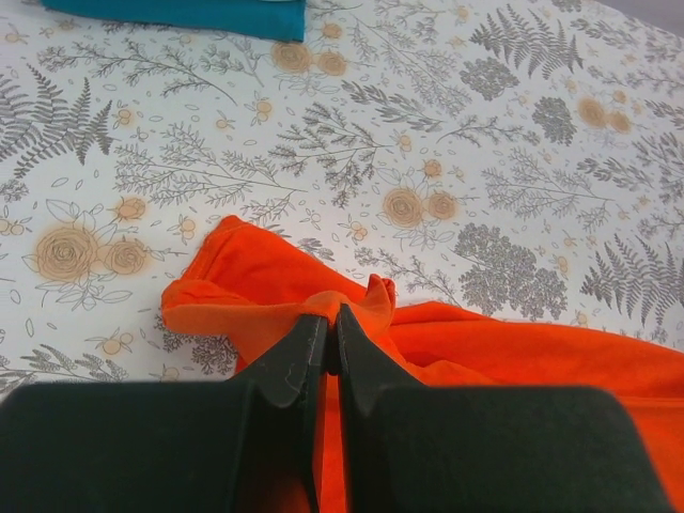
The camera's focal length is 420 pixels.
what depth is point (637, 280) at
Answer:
44.4 cm.
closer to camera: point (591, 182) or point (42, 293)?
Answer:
Point (42, 293).
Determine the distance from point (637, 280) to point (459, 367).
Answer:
25.2 cm.
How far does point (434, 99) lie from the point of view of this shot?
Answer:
43.2 cm.
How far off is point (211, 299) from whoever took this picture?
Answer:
29.8 cm.
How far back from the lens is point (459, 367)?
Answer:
34.5 cm.
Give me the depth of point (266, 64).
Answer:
39.1 cm.
